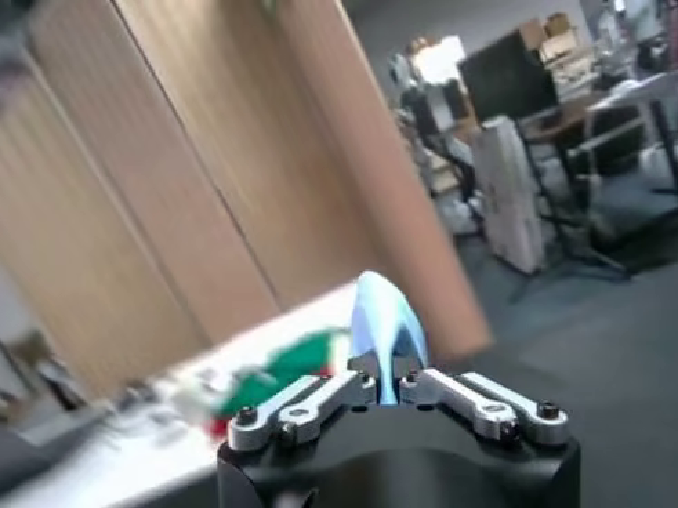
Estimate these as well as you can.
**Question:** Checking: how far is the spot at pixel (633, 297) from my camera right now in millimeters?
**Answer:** 531

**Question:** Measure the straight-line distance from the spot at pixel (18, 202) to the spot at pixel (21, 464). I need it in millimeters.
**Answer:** 1169

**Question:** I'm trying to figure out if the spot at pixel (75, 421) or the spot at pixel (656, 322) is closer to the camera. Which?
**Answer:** spot at pixel (656, 322)

